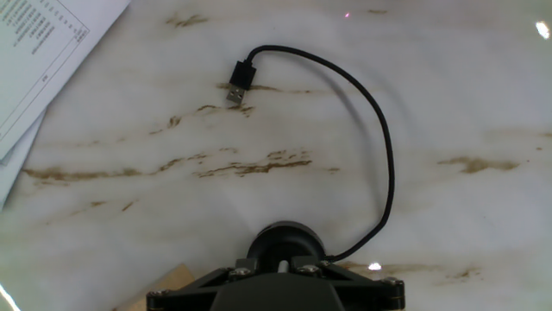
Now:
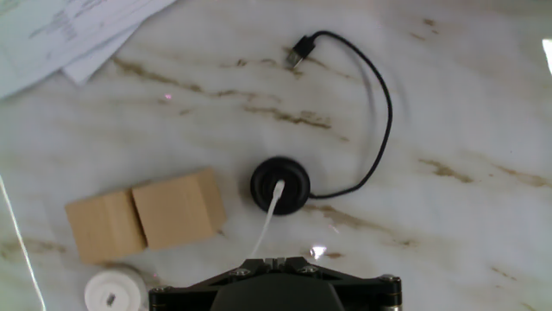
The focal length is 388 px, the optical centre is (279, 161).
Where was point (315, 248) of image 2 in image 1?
out of view
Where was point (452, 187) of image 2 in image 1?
[496, 183]
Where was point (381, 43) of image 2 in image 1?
[336, 36]
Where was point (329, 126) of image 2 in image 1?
[309, 160]
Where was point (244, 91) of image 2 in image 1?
[190, 154]
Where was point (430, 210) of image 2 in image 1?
[479, 221]
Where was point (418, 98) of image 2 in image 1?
[409, 86]
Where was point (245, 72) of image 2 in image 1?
[183, 132]
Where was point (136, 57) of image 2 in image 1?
[48, 160]
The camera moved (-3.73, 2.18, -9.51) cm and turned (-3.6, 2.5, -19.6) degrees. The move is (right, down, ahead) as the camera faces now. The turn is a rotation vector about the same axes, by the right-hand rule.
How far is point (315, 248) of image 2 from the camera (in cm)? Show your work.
Same point in image 1: out of view, so can't triangulate
Depth ~ 40.2 cm
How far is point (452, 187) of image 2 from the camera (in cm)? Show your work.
Same point in image 1: (496, 183)
Lens distortion: small
With the camera's turn undone = (496, 183) rotated by (3.6, -2.5, 19.6) degrees = (458, 225)
Disparity in y = 225 - 187 = 38 px
Pixels from centre = 225 - 161 = 64 px
Depth = (focal length * move down - pixels from centre * move ahead) / disparity = (388 * 2.18 - 64 * (-9.51)) / 38 = (845.84 - (-608.64)) / 38 = 1454.48 / 38 = 38.3 cm
